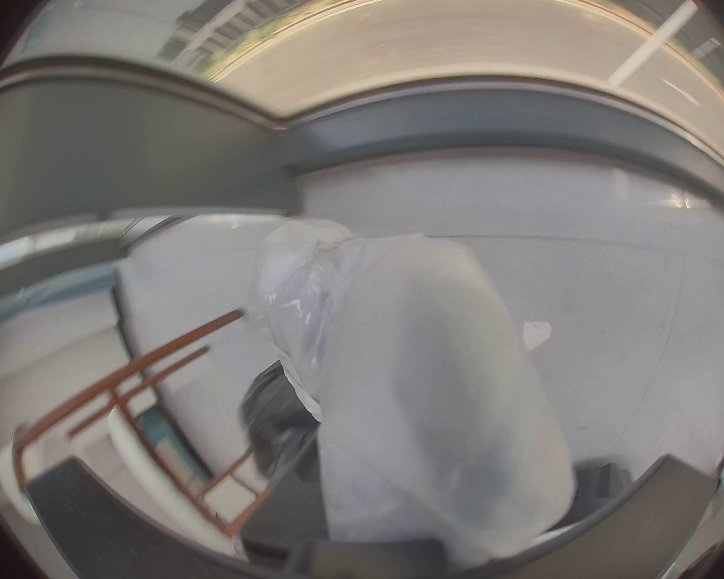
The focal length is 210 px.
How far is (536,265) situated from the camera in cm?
26.3

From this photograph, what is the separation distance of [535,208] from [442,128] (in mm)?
172

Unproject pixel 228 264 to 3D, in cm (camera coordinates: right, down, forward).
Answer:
(-33.4, -6.1, 48.9)

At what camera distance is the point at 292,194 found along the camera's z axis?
333 mm

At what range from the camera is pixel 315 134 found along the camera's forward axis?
0.273 metres

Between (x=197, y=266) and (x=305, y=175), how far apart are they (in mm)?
456

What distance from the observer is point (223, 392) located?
2.349ft

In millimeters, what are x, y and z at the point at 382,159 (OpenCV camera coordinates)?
(31, -201, 301)

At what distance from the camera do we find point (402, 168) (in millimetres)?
296

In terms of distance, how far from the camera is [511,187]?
248mm

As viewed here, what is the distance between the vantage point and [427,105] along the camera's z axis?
21.2 cm

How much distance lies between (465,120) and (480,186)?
0.096 meters

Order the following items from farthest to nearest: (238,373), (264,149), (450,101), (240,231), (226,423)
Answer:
1. (226,423)
2. (238,373)
3. (240,231)
4. (264,149)
5. (450,101)

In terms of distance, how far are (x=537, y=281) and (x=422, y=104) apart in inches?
11.70

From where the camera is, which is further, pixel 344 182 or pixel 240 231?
pixel 240 231

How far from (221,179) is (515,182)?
1.265 feet

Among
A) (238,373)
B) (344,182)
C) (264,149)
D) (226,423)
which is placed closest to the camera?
(264,149)

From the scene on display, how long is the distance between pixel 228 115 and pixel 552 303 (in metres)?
0.526

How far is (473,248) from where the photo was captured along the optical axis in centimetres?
29.3

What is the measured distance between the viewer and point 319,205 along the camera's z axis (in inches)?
14.26

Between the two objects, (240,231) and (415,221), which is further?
(240,231)

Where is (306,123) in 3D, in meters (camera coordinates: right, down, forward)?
(-0.085, -0.251, 0.272)

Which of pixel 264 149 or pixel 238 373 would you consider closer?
pixel 264 149
